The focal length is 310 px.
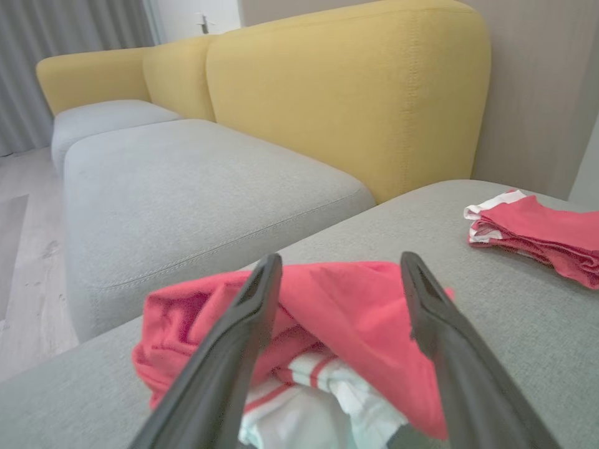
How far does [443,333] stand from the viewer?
0.227 ft

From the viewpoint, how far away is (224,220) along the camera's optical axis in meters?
0.536

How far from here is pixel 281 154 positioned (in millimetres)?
836

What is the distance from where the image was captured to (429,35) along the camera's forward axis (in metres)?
0.548

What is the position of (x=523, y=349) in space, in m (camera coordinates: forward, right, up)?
(0.213, 0.175, -0.099)

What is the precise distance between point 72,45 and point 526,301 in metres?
3.551

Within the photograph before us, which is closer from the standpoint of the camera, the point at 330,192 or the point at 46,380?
the point at 46,380

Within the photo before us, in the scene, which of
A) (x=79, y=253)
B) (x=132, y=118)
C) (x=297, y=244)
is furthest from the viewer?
(x=132, y=118)

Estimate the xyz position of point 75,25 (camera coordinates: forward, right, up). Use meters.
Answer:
(2.664, -1.809, 1.618)

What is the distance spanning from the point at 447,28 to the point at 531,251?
0.484m

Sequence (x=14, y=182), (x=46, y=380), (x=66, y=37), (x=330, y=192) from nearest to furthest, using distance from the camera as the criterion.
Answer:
1. (x=46, y=380)
2. (x=330, y=192)
3. (x=14, y=182)
4. (x=66, y=37)

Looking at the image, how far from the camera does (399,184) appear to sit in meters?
0.668

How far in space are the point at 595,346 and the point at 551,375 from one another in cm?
5.8

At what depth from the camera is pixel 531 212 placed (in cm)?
33.0

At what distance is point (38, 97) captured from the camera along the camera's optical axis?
269.4 centimetres

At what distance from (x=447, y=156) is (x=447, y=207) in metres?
0.280

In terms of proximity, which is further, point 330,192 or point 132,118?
point 132,118

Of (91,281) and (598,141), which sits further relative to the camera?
(598,141)

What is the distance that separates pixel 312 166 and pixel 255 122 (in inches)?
19.40

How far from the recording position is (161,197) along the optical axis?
603 mm

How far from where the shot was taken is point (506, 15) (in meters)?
0.630

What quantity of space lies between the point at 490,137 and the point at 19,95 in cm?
340.1

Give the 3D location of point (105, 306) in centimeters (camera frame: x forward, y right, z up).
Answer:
(44.9, -26.8, -11.5)
